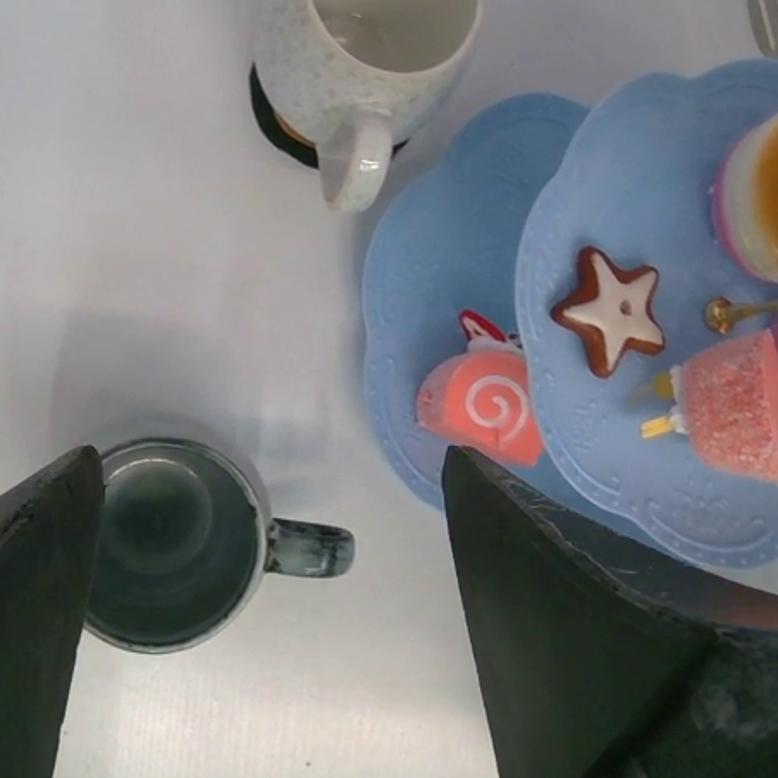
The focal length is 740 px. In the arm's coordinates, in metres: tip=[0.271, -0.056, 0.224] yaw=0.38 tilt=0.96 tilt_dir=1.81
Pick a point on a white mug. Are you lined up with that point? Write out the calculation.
White mug: at (365, 21)
Going straight down, the gripper lands at: (207, 444)
Error right in the picture ≈ 0.085 m
Error up in the picture ≈ 0.206 m
Picture right, in the arm's axes = (cos(yaw), sin(yaw)) = (cos(0.38), sin(0.38)) = (0.929, 0.371)
Picture up, in the arm's axes = (-sin(yaw), cos(yaw)) = (-0.371, 0.929)
Move = error right × picture right + error up × picture up = 0.085 × (0.929, 0.371) + 0.206 × (-0.371, 0.929) = (0.003, 0.223) m
Goal = tip + move = (0.271, -0.056) + (0.003, 0.223) = (0.274, 0.167) m
Length of the move = √(0.003² + 0.223²) = 0.223 m
Lined up (within 0.02 m)? 0.223 ≥ 0.02, so no
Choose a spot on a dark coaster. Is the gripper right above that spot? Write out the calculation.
Dark coaster: at (274, 136)
Going straight down, the gripper lands at: (207, 444)
Error right in the picture ≈ 0.042 m
Error up in the picture ≈ 0.152 m
Picture right, in the arm's axes = (cos(yaw), sin(yaw)) = (cos(0.38), sin(0.38)) = (0.929, 0.371)
Picture up, in the arm's axes = (-sin(yaw), cos(yaw)) = (-0.371, 0.929)
Move = error right × picture right + error up × picture up = 0.042 × (0.929, 0.371) + 0.152 × (-0.371, 0.929) = (-0.017, 0.157) m
Goal = tip + move = (0.271, -0.056) + (-0.017, 0.157) = (0.254, 0.101) m
Length of the move = √((-0.017)² + 0.157²) = 0.158 m
Lined up (within 0.02 m)? 0.158 ≥ 0.02, so no
